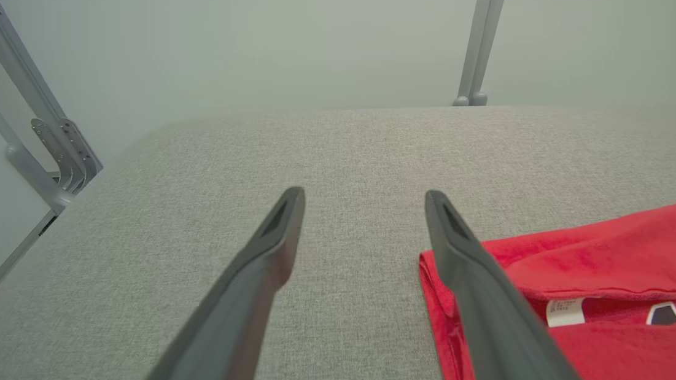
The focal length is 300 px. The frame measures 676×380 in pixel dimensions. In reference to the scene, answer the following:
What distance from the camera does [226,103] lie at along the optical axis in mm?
707

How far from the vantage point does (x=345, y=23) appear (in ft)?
1.993

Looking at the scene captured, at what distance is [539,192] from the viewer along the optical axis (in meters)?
0.263

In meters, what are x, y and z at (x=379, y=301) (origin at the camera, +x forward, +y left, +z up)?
(0.202, -0.028, -0.075)

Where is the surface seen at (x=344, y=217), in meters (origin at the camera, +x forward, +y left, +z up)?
(0.258, -0.006, -0.023)

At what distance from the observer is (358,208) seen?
0.264 m

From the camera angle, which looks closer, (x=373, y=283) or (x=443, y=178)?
(x=373, y=283)

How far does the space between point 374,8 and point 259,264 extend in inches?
25.65

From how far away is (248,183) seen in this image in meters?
0.301

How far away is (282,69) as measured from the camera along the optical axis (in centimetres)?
66.3

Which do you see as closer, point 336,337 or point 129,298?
point 336,337

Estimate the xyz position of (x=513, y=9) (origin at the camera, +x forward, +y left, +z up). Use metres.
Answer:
(0.609, -0.381, 0.393)

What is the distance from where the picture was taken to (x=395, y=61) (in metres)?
0.659

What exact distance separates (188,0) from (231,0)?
0.082 m

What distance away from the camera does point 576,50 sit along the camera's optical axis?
66.3cm

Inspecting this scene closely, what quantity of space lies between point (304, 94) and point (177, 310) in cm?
57.8

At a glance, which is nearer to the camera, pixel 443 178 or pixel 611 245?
pixel 611 245

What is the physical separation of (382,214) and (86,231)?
0.871ft

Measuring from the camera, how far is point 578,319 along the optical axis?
0.177 metres

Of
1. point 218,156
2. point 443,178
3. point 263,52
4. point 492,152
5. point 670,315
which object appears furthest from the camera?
point 263,52

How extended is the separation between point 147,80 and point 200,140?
1.384 ft

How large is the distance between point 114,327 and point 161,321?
0.032 m

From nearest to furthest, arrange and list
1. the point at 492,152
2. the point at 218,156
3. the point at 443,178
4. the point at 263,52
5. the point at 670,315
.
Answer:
the point at 670,315
the point at 443,178
the point at 492,152
the point at 218,156
the point at 263,52
